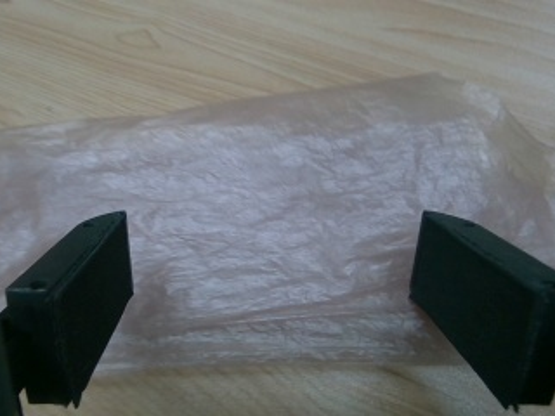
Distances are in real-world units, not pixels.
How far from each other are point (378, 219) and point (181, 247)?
0.065 metres

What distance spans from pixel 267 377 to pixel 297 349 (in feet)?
0.038

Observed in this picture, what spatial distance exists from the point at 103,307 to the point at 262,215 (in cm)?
6.0

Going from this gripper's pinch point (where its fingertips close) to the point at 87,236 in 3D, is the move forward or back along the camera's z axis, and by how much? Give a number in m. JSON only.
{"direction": "back", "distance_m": 0.034}

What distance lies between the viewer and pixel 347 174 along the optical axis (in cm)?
13.3

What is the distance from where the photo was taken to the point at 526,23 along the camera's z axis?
167mm

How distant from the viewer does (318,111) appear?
14.3 centimetres

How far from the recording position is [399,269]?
0.121 metres

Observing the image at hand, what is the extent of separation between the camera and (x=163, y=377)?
0.103 metres

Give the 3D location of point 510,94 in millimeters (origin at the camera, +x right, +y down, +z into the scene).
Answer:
(87, -43, 151)

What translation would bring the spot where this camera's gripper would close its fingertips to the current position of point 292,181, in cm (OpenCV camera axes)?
(0.7, -1.8, 1.8)

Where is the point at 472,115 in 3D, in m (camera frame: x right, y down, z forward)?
(0.071, -0.034, 0.146)

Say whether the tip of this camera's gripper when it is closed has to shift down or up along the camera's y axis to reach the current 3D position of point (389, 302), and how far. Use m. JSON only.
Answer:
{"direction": "down", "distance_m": 0.020}

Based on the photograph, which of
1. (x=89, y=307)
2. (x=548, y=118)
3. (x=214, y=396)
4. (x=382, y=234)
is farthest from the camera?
(x=548, y=118)

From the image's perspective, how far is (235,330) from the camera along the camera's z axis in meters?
0.109

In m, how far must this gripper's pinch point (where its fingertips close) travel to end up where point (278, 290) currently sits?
0.017

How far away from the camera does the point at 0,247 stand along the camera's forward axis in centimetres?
11.5

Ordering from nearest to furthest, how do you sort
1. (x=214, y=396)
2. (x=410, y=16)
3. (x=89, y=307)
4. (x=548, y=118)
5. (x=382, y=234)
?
(x=89, y=307) < (x=214, y=396) < (x=382, y=234) < (x=548, y=118) < (x=410, y=16)

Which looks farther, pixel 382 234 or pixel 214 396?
pixel 382 234

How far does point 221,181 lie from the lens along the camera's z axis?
0.128m

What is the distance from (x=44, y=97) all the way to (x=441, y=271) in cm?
15.2

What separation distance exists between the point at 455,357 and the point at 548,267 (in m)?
0.052

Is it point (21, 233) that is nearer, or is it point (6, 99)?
point (21, 233)

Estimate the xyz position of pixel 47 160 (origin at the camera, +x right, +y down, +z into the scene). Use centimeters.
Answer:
(-8.4, -1.8, 13.0)

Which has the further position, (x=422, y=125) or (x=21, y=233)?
(x=422, y=125)

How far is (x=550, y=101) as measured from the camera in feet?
0.490

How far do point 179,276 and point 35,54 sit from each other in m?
0.121
